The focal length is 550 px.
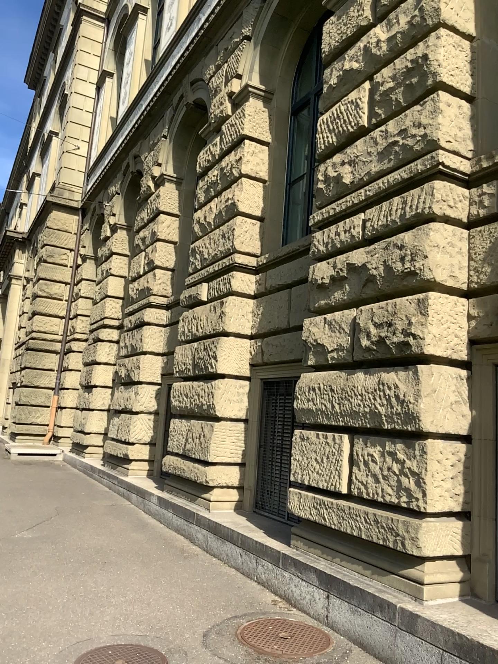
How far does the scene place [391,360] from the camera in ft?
13.3

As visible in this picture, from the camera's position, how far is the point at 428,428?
3.70 metres

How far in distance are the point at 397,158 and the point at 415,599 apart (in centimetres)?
317

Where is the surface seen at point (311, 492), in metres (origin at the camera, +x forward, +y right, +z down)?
(4.55, 0.52, 1.38)

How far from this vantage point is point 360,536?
400 cm

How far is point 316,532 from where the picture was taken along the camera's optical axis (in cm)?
447

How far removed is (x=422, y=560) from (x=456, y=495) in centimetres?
47

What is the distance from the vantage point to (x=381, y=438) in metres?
3.98

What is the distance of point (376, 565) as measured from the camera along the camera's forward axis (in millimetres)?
3838

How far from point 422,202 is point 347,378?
1.44 m

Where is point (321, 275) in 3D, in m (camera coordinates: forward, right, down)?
(4.92, 0.66, -0.44)

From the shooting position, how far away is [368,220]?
14.9 feet

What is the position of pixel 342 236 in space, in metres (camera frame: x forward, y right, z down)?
(4.80, 0.82, -0.77)

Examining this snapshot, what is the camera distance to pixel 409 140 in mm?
4297

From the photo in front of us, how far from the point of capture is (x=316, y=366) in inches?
189

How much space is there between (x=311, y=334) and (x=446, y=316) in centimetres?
131

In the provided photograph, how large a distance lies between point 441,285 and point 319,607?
8.35 ft
